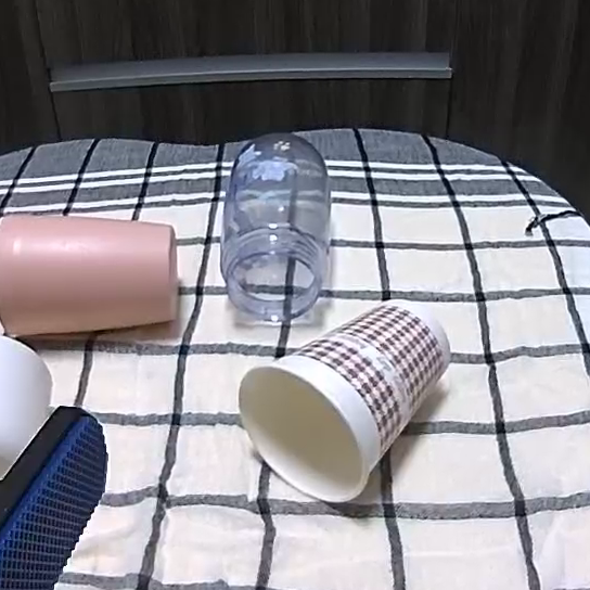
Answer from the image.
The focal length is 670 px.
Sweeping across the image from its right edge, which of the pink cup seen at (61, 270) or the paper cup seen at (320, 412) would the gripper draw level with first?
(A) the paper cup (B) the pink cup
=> (A)
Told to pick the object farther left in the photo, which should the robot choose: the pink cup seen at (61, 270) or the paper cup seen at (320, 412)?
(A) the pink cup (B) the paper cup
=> (A)
